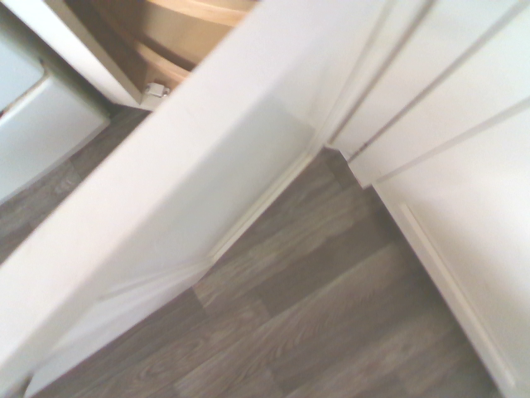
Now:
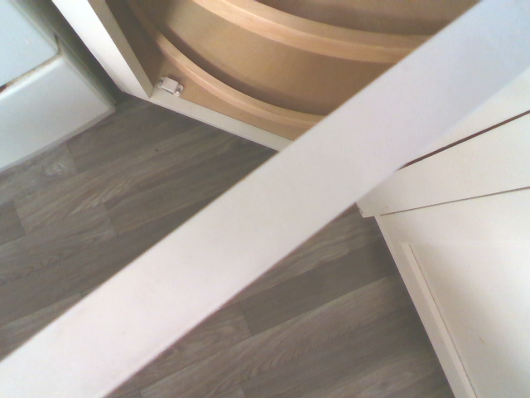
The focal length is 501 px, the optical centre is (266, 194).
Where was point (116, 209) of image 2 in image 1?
hidden
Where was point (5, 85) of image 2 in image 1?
[2, 111]
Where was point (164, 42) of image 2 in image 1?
[144, 50]
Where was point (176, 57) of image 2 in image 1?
[157, 62]
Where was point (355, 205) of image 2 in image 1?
[352, 175]
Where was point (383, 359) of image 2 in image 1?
[401, 322]
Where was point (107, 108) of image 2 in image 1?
[102, 121]
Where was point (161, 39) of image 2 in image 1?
[141, 47]
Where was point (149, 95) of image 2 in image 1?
[139, 102]
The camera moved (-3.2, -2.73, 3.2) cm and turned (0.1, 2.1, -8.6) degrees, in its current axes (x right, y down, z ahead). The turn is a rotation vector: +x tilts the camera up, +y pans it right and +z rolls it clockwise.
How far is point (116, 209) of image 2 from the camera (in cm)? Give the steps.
Match in image 1: hidden, so can't triangulate
Depth ≈ 90.0 cm
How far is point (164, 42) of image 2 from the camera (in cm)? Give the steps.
Match in image 1: (144, 50)
Lens distortion: small
With the camera's turn undone = (144, 50) rotated by (-0.1, -2.1, 8.6) degrees = (148, 32)
Shift in x = 148 - 164 = -16 px
Pixels from centre = 148 - 266 = -118 px
Depth = (focal length · move right - pixels from centre · move ahead) / shift = (501 · (-3.2) - (-118) · 3.2) / (-16) = (-1603.2 - (-377.6)) / (-16) = -1225.6 / (-16) = 76.6 cm
